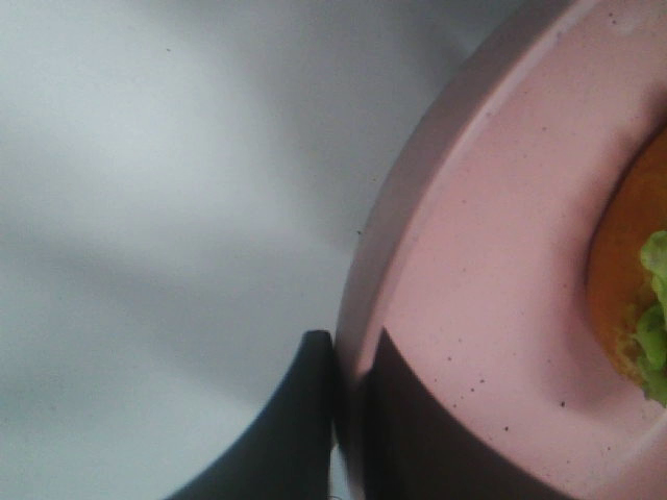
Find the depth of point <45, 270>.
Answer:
The camera is 194 millimeters from point <45, 270>.
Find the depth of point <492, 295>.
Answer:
The camera is 144 millimeters from point <492, 295>.
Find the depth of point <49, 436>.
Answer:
The camera is 220 millimeters from point <49, 436>.
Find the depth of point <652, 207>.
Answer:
The camera is 143 millimeters from point <652, 207>.
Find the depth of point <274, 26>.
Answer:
The camera is 206 millimeters from point <274, 26>.
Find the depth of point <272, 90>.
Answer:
The camera is 216 millimeters from point <272, 90>.
